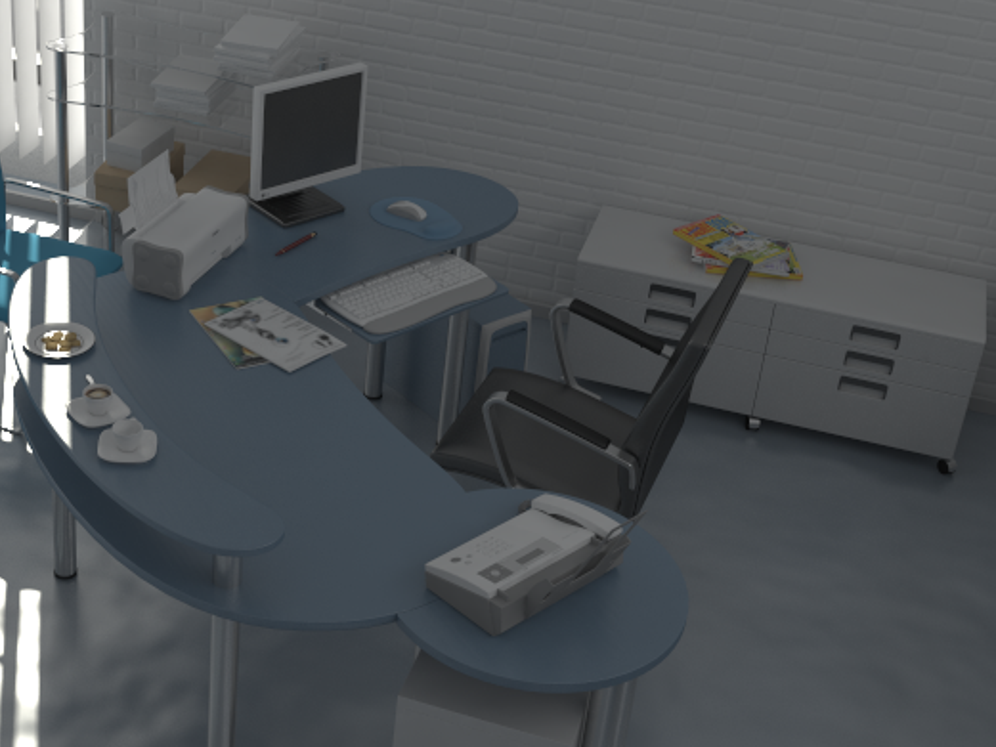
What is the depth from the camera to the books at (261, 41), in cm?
552.0
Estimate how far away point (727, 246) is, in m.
5.322
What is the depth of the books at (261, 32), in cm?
550.8
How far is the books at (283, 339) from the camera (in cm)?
418.9
